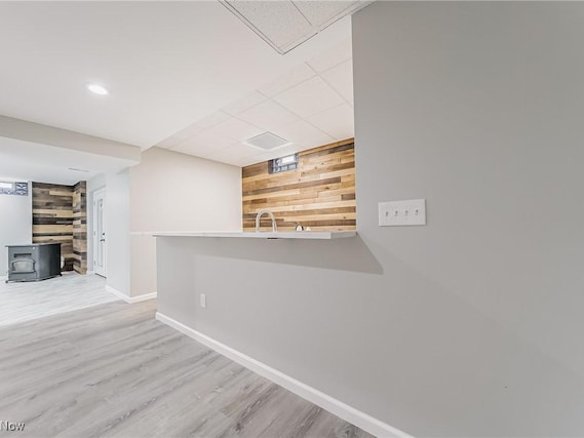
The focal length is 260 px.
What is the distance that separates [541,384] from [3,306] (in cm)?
633

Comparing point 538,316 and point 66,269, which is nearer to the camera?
point 538,316

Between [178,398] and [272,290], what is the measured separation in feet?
3.21

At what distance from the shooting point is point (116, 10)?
63.8 inches

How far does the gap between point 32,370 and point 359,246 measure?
2913 millimetres

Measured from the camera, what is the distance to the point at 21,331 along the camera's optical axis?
3.05m

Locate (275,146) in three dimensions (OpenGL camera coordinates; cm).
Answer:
(-27, 124, -440)

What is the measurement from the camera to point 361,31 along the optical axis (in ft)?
5.15

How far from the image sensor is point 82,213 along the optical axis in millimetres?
6988

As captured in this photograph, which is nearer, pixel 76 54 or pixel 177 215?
pixel 76 54

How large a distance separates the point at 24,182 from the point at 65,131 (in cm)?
513

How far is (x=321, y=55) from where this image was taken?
214 cm

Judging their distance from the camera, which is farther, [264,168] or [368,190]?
[264,168]

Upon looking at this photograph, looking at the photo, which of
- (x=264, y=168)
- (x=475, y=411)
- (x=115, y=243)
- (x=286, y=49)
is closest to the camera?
(x=475, y=411)

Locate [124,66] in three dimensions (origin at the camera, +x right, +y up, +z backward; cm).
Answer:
(-137, 126, -214)

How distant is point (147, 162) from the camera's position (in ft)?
14.4

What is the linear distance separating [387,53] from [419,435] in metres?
2.09

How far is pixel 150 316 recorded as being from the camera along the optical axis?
348cm

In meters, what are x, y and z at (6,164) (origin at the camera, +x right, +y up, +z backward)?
(-5.46, 1.04, -5.02)

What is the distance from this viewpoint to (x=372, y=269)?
147 cm

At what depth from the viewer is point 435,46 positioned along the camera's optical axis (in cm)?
129

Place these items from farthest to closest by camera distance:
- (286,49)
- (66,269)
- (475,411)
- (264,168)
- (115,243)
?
(66,269) > (264,168) > (115,243) > (286,49) > (475,411)

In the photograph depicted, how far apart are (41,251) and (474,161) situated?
8.27 metres
